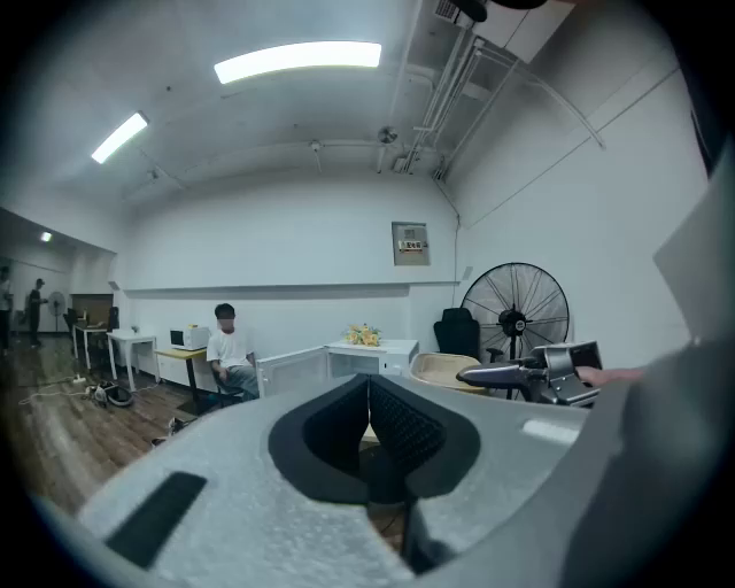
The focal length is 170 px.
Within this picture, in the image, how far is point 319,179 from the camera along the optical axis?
1.96 meters

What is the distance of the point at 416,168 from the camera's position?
6.714ft

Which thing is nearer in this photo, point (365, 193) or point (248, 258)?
point (248, 258)

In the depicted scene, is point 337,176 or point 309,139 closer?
point 309,139

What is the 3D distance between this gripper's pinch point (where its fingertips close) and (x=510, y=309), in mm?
1281

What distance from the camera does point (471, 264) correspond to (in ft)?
6.26

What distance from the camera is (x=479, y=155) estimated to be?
56.99 inches

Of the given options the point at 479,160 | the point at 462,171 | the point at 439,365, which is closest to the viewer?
the point at 439,365

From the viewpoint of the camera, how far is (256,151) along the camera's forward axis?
1536mm

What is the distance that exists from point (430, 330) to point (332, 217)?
5.780ft

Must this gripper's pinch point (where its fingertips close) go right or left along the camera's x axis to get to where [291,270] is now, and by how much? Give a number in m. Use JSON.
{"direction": "left", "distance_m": 0.858}

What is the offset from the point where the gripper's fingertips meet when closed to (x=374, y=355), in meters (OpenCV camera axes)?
(0.025, 0.234, 0.643)

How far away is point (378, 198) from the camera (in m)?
2.02

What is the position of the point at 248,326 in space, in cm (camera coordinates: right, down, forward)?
(-143.3, 42.1, 183.0)

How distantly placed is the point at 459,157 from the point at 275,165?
2424mm

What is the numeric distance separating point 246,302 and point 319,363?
1.63 meters

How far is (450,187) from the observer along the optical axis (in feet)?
6.85

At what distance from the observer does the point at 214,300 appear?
179.7 centimetres

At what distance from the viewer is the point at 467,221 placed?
6.214ft

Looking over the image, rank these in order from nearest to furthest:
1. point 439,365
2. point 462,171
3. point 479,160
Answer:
point 439,365 < point 479,160 < point 462,171

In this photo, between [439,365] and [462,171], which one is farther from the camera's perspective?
[462,171]

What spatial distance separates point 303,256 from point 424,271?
1.40m

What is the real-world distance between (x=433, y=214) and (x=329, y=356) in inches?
82.50

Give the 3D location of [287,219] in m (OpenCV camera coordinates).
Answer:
(-0.953, -0.859, 1.873)

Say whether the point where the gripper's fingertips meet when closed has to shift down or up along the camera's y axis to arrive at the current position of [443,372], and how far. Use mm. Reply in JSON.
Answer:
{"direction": "down", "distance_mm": 93}

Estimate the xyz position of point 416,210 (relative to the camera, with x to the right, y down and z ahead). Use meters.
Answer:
(0.618, -1.036, 2.047)

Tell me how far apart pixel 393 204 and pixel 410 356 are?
1.91m
